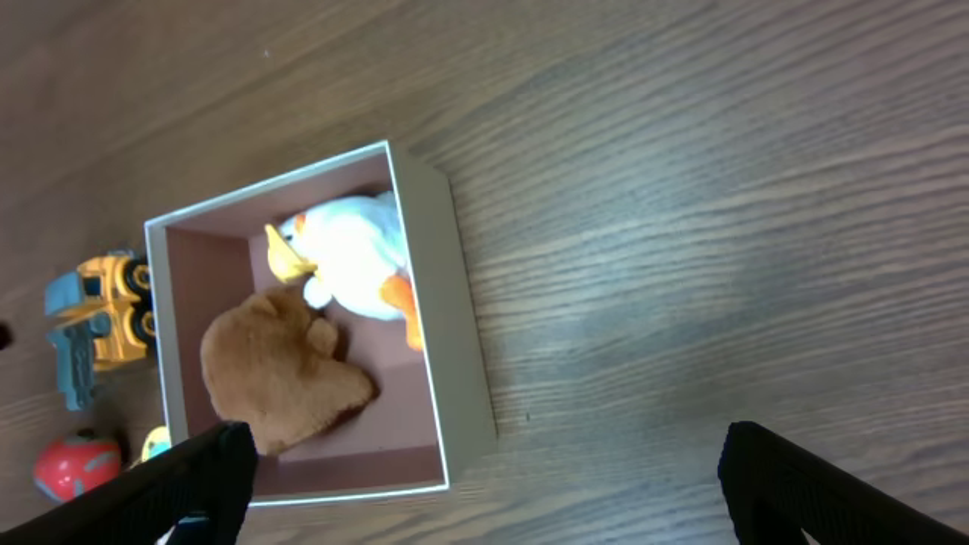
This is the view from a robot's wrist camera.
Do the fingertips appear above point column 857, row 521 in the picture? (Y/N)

Y.

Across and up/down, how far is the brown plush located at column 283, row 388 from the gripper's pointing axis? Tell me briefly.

Go 0.126 metres to the left and 0.127 metres down.

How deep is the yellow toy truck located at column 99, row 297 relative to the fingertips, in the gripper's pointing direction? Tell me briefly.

Estimated 0.277 metres.

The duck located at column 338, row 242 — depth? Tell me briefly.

It's about 0.297 metres away.

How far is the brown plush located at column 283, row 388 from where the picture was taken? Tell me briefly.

Looks like 0.311 metres.

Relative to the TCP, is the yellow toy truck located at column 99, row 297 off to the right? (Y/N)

N

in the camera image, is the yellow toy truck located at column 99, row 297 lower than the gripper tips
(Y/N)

N.

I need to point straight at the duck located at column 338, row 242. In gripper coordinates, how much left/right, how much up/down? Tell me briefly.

You'd move 0.087 metres to the left and 0.037 metres down.

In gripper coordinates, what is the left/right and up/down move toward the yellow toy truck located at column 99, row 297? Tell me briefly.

You'd move 0.312 metres to the left and 0.114 metres down.

